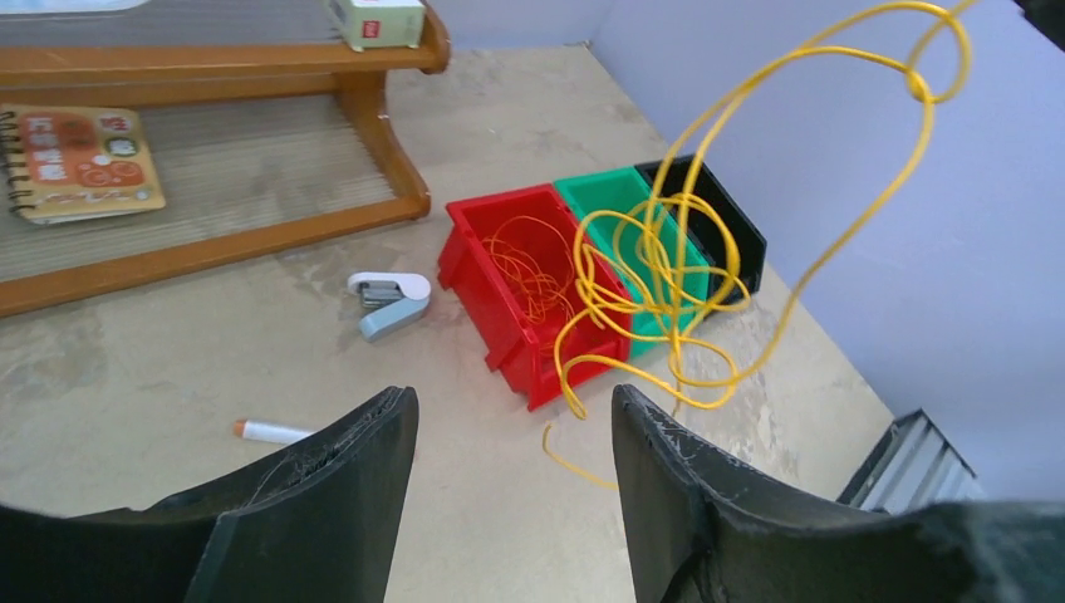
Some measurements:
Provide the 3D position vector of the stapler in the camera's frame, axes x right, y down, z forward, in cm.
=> (-12.3, -1.2, 45.3)
